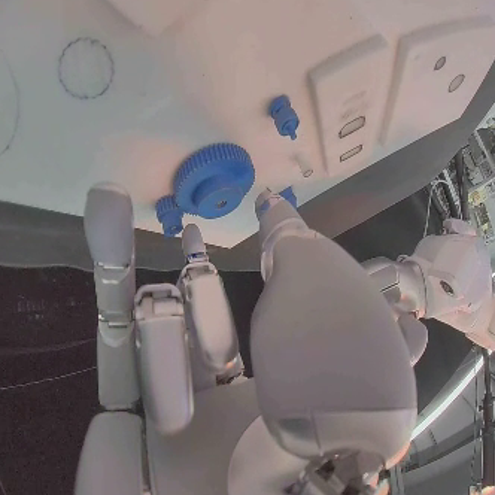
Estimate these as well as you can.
The width of the gear near column 212, row 178 is 5.8 cm.
The small blue peg near column 287, row 115 and the gear near column 212, row 178 are 5.8 cm apart.
From the camera's viewpoint, the closer of the gear near column 212, row 178 and the small blue peg near column 287, row 115 is the small blue peg.
